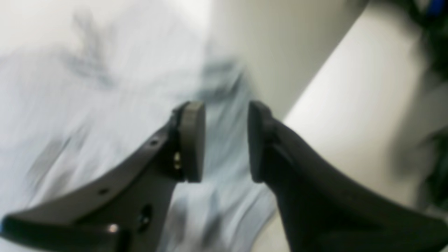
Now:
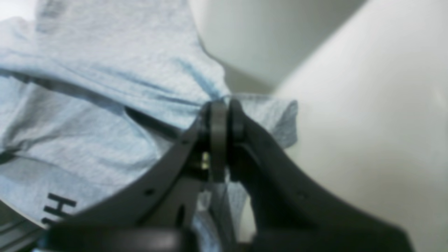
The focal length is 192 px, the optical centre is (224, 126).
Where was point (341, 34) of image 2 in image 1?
[289, 120]
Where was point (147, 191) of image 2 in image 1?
on the gripper
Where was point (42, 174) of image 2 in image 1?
out of view
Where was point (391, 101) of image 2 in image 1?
[336, 162]
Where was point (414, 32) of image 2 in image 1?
[335, 114]
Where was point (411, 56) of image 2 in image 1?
[339, 130]
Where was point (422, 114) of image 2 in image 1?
[361, 169]
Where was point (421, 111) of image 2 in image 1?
[359, 166]
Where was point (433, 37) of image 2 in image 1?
[348, 116]
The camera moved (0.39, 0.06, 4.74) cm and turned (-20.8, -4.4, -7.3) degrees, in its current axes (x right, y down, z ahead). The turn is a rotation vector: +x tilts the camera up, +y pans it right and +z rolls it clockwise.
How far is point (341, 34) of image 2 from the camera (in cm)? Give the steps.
In image 1: (289, 120)
Lens distortion: small
Without the rotation = (289, 120) rotated by (20.8, 4.4, 7.3) degrees = (317, 56)
Parallax in x = 317 - 341 = -24 px
Pixels from centre = 317 - 224 = 93 px
Depth = (focal length × move right - pixels from centre × move ahead) / parallax = (192 × 0.39 - 93 × 4.74) / (-24) = (74.88 - 440.82) / (-24) = -365.94 / (-24) = 15.2 cm
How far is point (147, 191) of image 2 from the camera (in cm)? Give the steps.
In image 1: it moves with the camera, so can't triangulate
Estimated depth ≈ 5.9 cm
